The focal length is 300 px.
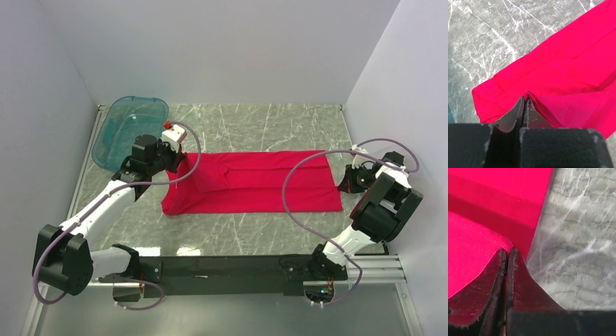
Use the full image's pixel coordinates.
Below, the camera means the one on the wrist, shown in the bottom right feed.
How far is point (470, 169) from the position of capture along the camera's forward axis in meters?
0.173

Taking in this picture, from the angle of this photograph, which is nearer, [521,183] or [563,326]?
[563,326]

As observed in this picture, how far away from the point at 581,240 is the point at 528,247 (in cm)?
3.2

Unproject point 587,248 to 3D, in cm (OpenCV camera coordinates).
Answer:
(3.3, -0.2, 17.7)

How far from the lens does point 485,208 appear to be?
179mm

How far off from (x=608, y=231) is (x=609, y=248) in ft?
0.035

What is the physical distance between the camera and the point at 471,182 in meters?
0.175

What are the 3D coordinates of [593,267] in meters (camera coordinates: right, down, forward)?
(0.037, 0.009, 0.181)

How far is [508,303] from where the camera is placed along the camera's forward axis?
3.34 inches

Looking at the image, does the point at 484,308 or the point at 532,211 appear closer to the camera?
the point at 484,308

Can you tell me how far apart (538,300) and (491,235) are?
103 mm

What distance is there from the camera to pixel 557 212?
173 millimetres

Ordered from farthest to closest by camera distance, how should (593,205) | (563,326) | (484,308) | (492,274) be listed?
1. (593,205)
2. (492,274)
3. (484,308)
4. (563,326)

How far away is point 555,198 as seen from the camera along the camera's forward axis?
171 mm

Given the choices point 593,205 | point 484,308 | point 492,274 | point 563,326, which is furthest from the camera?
point 593,205

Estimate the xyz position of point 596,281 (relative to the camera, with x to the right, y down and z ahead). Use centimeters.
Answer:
(3.9, 1.8, 18.4)

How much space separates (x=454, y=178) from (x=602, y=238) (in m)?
0.096

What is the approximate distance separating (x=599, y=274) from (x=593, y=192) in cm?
5.0

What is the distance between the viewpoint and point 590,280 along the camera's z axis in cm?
18.5

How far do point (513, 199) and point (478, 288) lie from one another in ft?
0.292

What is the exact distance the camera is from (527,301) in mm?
85

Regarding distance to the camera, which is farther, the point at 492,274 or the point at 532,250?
the point at 532,250

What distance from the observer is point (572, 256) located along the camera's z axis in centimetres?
18.1
